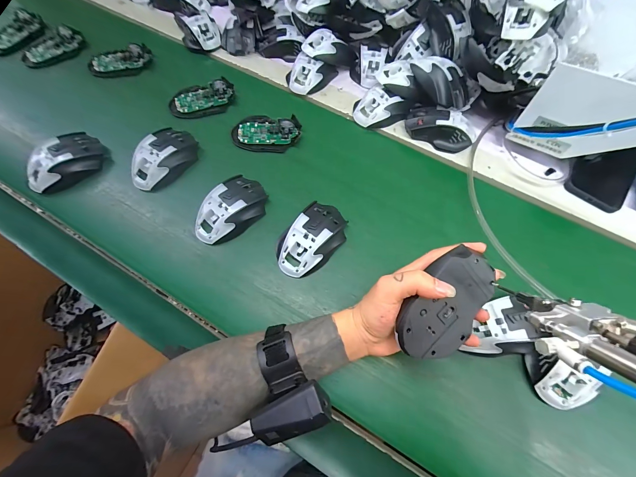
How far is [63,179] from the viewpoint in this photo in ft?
1.389

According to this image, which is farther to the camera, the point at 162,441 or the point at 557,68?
the point at 557,68

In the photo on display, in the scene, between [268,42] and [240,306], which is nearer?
[240,306]

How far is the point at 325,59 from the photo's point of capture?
1.621 feet

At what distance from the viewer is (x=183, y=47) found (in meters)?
0.555

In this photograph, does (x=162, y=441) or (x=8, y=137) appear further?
(x=8, y=137)

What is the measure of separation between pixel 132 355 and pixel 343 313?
0.450 metres

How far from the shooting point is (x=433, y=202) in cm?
42.9

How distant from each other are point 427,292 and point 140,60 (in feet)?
2.152

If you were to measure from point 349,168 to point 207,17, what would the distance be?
42.8cm

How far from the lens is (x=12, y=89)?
1.705ft

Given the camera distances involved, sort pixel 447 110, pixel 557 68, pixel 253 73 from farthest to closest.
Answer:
pixel 253 73 > pixel 447 110 > pixel 557 68

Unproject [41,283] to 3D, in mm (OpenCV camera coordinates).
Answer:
(-787, 130, 790)

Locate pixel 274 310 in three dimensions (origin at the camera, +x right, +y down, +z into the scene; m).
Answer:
(-0.056, 0.093, 0.357)

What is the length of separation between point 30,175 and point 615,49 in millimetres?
944

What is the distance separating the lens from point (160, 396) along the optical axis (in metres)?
0.251

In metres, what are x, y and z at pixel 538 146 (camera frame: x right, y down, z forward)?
(0.339, -0.141, 0.424)

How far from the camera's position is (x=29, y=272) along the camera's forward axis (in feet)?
2.408

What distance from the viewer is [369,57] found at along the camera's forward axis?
50.7 cm

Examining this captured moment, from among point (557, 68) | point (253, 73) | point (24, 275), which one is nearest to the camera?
point (557, 68)

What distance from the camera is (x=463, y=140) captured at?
44.4cm

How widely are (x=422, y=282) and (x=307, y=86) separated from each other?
16.58 inches

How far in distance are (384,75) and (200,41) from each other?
36.5 cm
